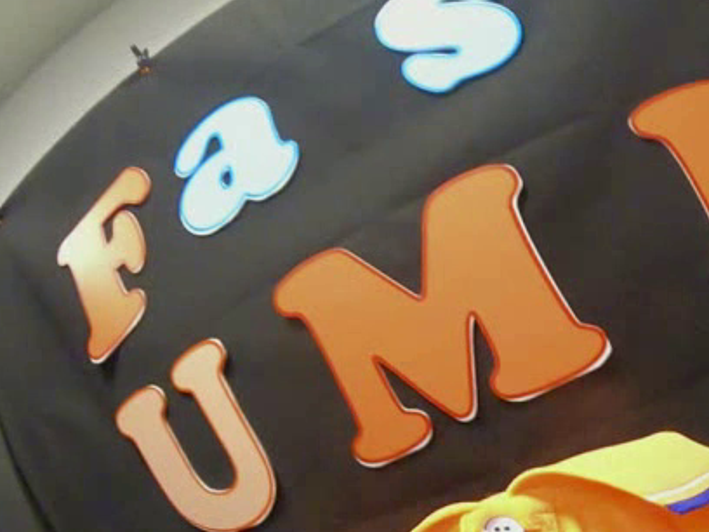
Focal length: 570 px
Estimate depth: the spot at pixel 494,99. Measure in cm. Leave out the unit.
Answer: 74.9
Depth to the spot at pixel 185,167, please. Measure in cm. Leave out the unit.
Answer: 100.5
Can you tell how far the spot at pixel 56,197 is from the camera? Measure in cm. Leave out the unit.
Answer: 121.0
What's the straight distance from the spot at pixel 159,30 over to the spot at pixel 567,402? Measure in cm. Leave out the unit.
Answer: 131.0
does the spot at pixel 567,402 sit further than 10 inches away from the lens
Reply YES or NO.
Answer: YES.
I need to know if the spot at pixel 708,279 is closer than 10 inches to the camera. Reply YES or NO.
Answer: NO.
